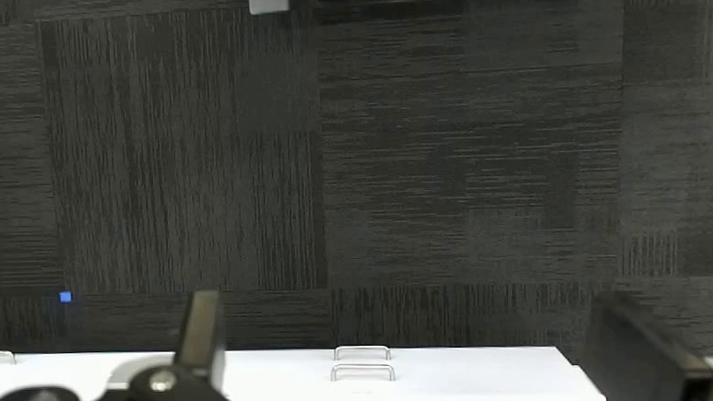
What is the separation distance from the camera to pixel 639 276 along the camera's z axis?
151.9cm

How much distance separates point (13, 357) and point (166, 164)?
53.9 cm

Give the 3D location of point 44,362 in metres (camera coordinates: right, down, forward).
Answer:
(-0.663, 0.345, 1.360)

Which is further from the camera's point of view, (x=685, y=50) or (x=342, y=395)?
(x=685, y=50)

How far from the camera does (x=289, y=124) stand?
1479mm

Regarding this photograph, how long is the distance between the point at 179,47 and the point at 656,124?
1012 millimetres

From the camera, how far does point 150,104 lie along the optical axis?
1.474m

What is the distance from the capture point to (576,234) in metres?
1.513

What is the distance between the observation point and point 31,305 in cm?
152.8

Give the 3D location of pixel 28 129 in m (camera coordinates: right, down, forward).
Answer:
(-0.745, -0.163, 1.481)

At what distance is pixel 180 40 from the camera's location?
1.458 meters

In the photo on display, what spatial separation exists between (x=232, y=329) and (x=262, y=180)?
353mm

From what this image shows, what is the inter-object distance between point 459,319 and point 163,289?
26.65 inches

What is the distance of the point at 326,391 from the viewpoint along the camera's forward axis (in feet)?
3.849

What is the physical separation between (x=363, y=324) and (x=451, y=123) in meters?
0.479

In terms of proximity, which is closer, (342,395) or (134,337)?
(342,395)

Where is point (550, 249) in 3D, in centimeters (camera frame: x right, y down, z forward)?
(41.4, 10.9, 151.6)

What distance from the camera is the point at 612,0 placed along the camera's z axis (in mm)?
1458

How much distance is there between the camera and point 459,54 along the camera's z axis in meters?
1.469

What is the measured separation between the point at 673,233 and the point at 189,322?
1541 mm

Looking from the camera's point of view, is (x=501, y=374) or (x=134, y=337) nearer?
(x=501, y=374)
